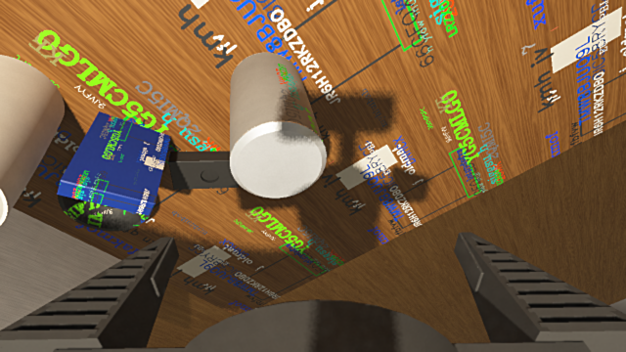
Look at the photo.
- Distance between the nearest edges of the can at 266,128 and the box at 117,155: 7.5 cm
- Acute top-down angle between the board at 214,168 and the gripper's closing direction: 8°
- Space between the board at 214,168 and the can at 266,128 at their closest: 4.8 cm
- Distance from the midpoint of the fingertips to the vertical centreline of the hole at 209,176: 15.1 cm
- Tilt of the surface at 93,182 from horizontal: 89°
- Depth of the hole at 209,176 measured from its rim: 0.4 cm
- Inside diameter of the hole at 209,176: 1.9 cm
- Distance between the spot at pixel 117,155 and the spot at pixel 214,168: 9.3 cm
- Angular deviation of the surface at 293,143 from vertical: 90°
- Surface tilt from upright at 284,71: 0°
